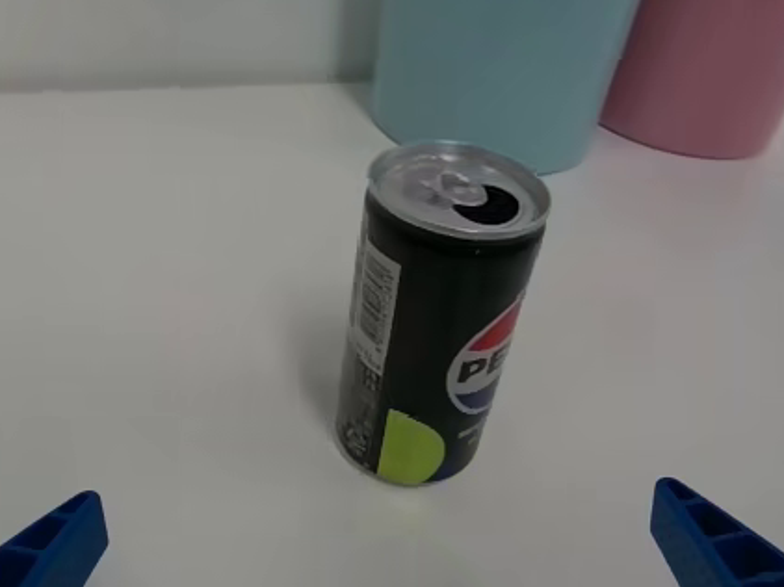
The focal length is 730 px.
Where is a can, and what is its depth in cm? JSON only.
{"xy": [444, 257], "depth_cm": 19.3}
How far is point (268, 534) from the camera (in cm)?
22.6
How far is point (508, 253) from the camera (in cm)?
19.5
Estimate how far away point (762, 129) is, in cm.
49.9
